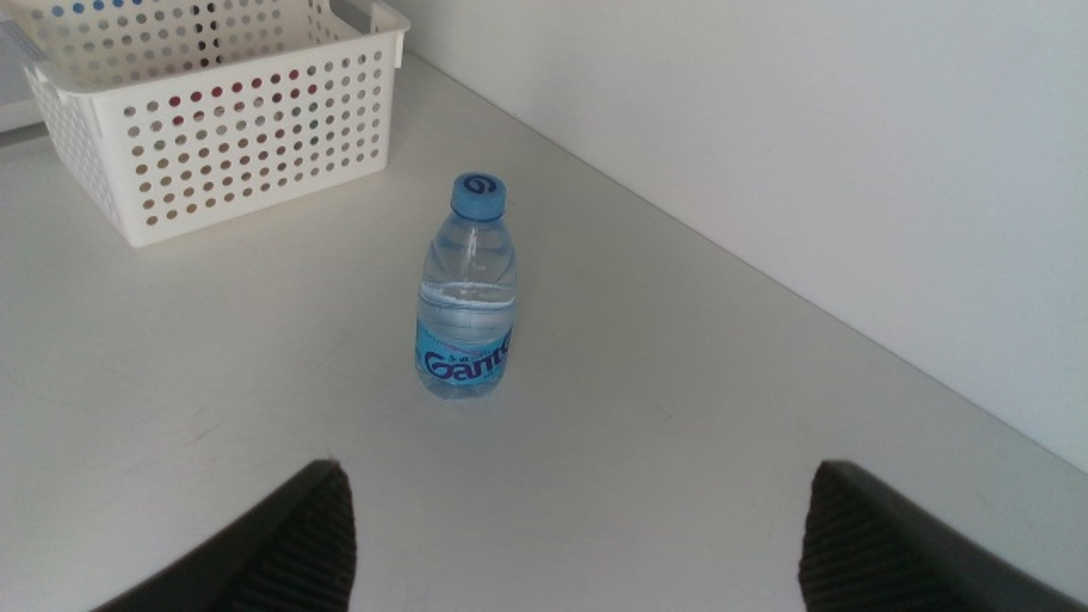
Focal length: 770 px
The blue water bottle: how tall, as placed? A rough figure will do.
approximately 17 cm
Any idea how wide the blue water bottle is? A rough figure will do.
approximately 6 cm
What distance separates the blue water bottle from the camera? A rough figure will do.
approximately 46 cm
